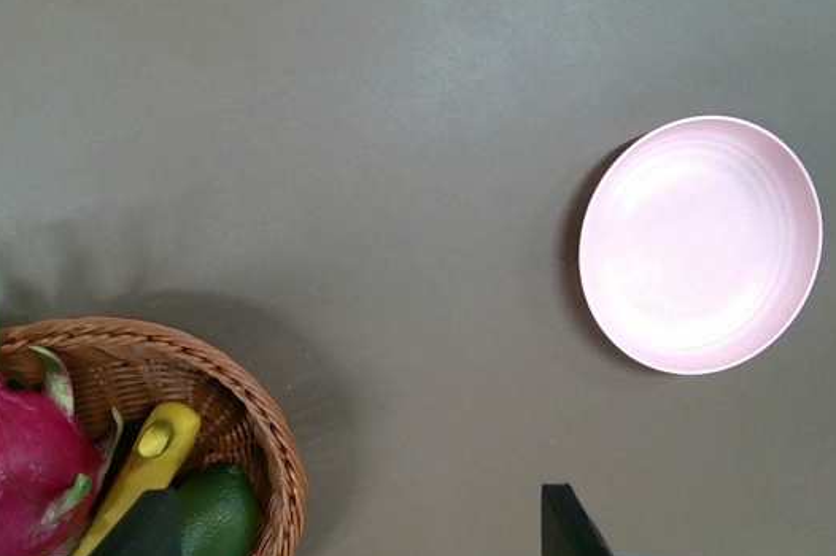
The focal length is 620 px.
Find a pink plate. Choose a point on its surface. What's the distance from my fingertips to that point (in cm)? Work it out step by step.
Where the fingertips would meet: at (360, 496), depth ≈ 16.4 cm
Pink plate: at (703, 221), depth ≈ 47.6 cm
Ahead = object depth − fingertip depth = 47.6 − 16.4 = 31.2 cm
Right of the fingertips ≈ 24.6 cm
Down from the fingertips ≈ -10.0 cm
Distance = √(ahead² + right² + down²) = √(31.2² + 24.6² + (-10.0)²) = 41.0 cm
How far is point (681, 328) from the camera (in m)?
0.486
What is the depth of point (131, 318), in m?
0.440
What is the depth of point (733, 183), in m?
0.473
